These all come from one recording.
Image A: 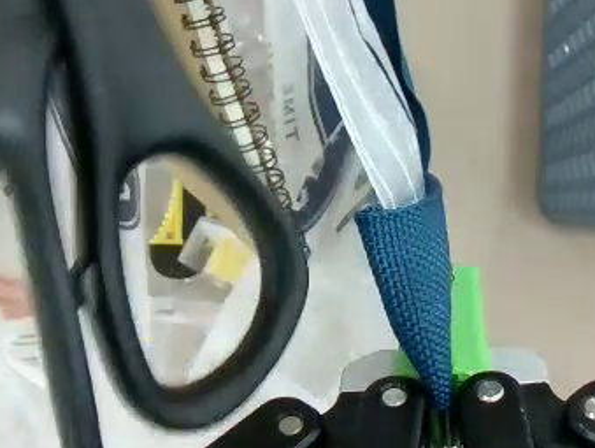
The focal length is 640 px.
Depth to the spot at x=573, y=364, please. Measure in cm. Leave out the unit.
34.6
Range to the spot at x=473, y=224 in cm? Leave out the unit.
34.9
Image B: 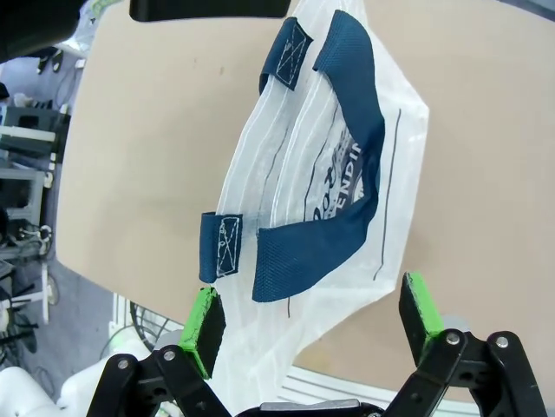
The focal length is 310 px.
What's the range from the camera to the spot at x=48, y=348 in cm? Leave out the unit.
152.0
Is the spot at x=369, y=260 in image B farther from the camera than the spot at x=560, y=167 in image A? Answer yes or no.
Yes.
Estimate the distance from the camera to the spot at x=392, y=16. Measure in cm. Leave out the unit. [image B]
38.4
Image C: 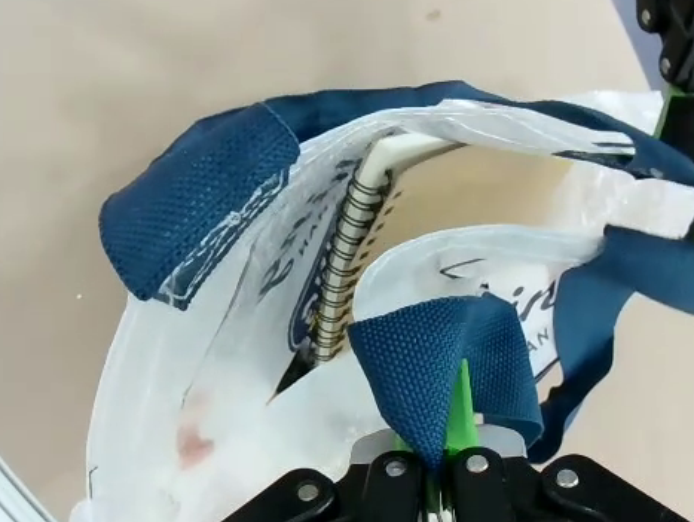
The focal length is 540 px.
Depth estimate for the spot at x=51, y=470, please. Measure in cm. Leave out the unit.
28.7
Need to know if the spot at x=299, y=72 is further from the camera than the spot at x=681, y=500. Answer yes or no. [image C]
No.
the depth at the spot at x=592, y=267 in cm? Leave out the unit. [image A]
35.1
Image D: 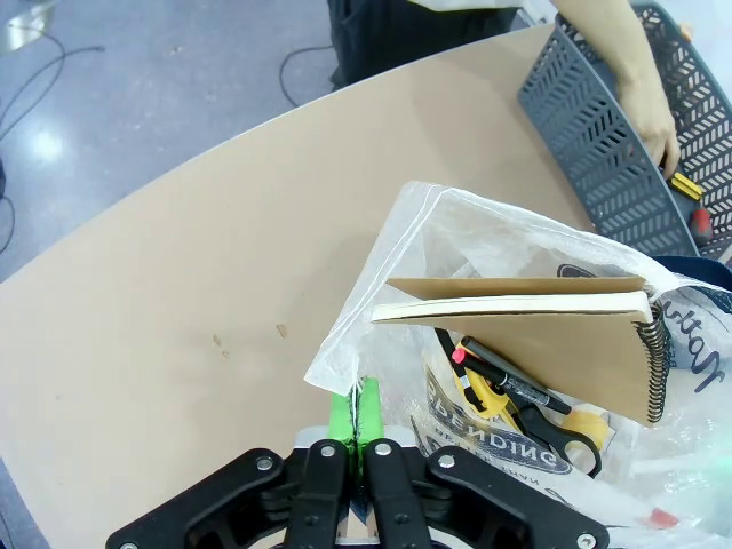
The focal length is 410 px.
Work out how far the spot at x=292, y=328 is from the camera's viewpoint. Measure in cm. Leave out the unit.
35.8
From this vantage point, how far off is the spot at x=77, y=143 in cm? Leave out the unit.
132.4
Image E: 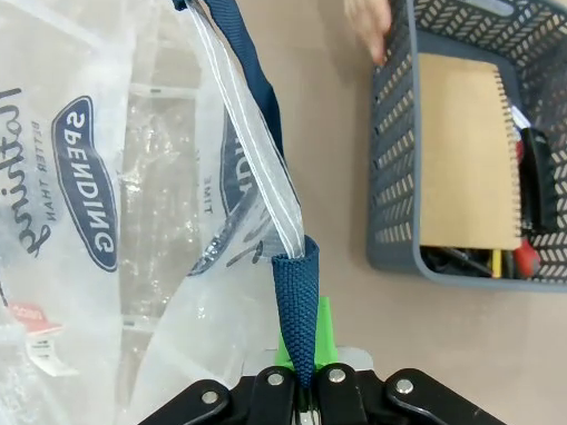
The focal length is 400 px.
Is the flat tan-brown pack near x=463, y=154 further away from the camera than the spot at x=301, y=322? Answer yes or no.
Yes.
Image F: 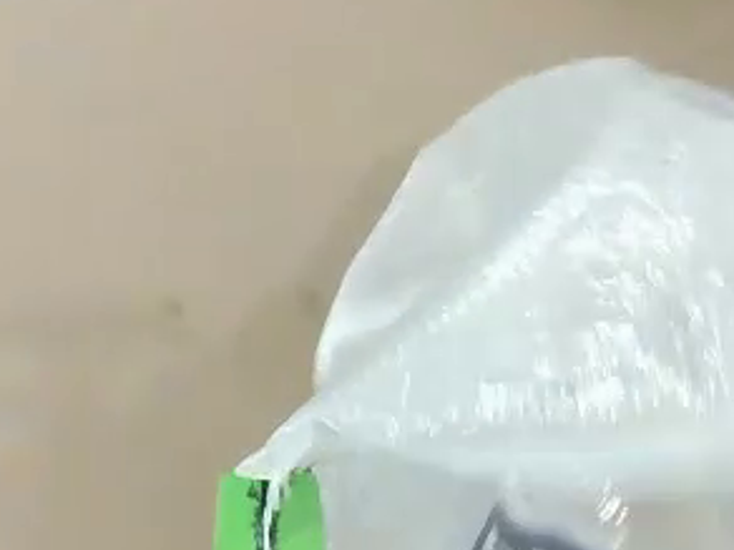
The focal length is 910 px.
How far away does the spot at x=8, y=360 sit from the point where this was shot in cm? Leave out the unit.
36.7
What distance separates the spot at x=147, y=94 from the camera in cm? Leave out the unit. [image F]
38.7
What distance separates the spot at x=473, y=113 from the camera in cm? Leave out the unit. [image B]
35.0
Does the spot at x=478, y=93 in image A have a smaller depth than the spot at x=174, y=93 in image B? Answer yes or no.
Yes.
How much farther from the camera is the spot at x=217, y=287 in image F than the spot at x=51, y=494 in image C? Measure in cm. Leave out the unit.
9.1
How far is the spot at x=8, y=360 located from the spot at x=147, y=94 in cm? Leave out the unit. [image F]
13.1
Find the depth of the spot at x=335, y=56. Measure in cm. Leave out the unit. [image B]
14.9
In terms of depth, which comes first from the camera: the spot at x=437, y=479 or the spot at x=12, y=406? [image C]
spot at x=437, y=479
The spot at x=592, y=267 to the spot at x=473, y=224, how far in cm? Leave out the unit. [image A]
8.1
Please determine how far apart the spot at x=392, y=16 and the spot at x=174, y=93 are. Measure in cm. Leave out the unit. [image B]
36.5
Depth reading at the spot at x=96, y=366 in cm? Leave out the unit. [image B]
51.0
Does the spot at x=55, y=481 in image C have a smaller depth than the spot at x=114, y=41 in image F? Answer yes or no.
Yes.
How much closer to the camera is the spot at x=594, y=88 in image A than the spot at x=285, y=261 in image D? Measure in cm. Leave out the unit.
11.2
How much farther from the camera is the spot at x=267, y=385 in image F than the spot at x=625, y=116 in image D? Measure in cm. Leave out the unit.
11.4
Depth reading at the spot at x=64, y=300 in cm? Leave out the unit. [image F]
37.2
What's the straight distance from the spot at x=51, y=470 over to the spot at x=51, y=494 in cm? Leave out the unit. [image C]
1.7
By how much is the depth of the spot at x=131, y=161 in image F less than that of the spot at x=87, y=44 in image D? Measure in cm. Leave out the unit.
102.0
